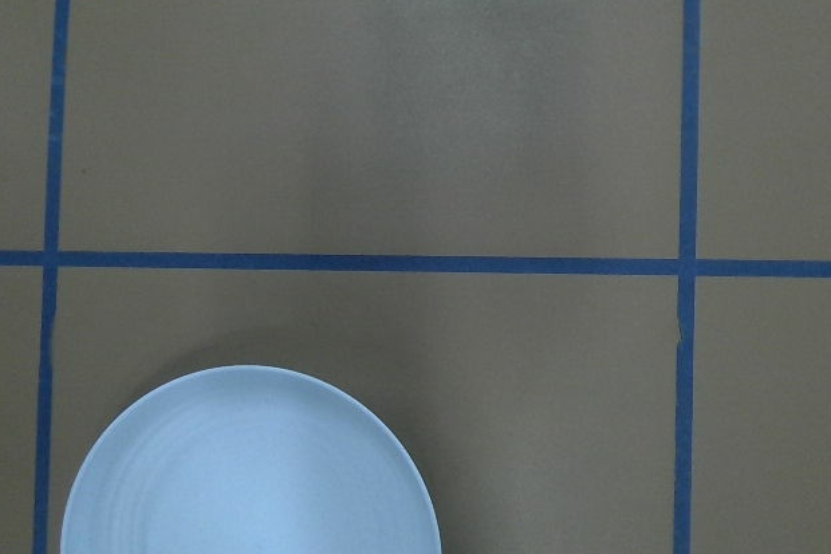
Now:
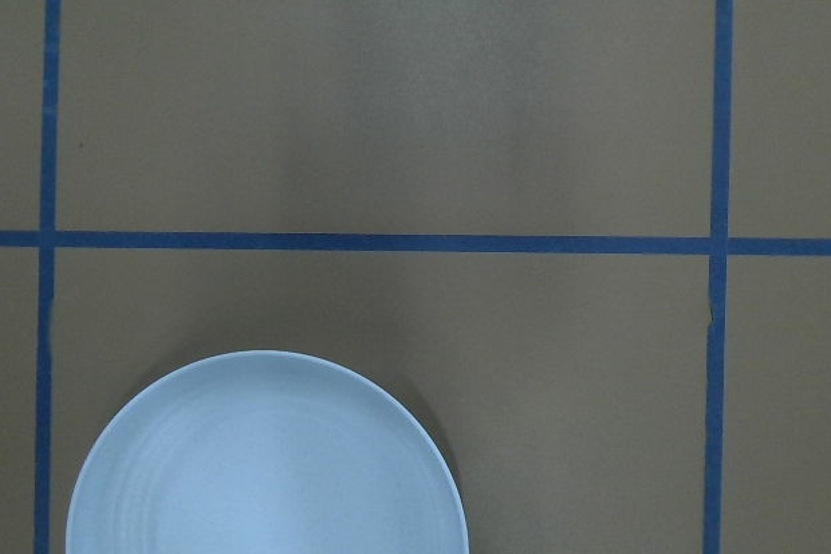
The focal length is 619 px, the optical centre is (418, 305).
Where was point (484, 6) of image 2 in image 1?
[462, 39]
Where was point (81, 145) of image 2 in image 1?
[83, 171]
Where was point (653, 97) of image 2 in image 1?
[623, 124]
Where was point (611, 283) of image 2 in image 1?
[583, 303]
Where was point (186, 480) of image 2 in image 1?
[177, 489]
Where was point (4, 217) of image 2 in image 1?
[11, 238]
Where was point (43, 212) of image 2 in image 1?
[47, 234]
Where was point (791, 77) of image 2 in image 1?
[757, 105]
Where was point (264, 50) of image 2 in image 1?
[255, 81]
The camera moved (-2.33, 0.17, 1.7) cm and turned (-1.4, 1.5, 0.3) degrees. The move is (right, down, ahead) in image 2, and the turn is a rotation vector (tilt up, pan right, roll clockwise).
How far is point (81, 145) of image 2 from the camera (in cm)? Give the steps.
In image 1: (83, 171)
Lens distortion: small
Corrected for the turn = (83, 171) rotated by (1.4, -1.5, -0.3) degrees = (59, 155)
Shift in x = 59 − 81 = -22 px
Pixels from centre = 59 − 418 = -359 px
Depth = (focal length × move right − pixels from centre × move ahead) / shift = (619 × (-2.33) − (-359) × 1.7) / (-22) = (-1442.27 − (-610.3)) / (-22) = -831.97 / (-22) = 37.8 cm
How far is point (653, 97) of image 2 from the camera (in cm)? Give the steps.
In image 1: (623, 124)
Lens distortion: small
Corrected for the turn = (623, 124) rotated by (1.4, -1.5, -0.3) degrees = (606, 108)
Shift in x = 606 − 653 = -47 px
Pixels from centre = 606 − 418 = 188 px
Depth = (focal length × move right − pixels from centre × move ahead) / shift = (619 × (-2.33) − 188 × 1.7) / (-47) = (-1442.27 − 319.6) / (-47) = -1761.87 / (-47) = 37.5 cm
